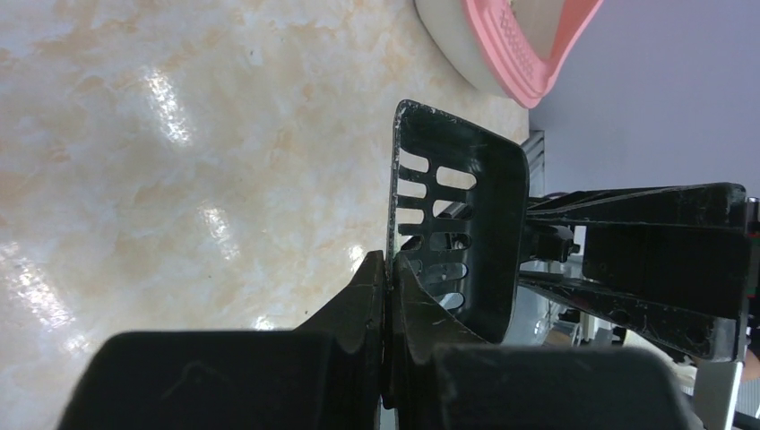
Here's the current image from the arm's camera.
- gripper has to go right for the black slotted scoop? Reply YES or NO.
- YES
- Let me know the depth of the black slotted scoop. A rough figure will do.
- Estimated at 20 cm.
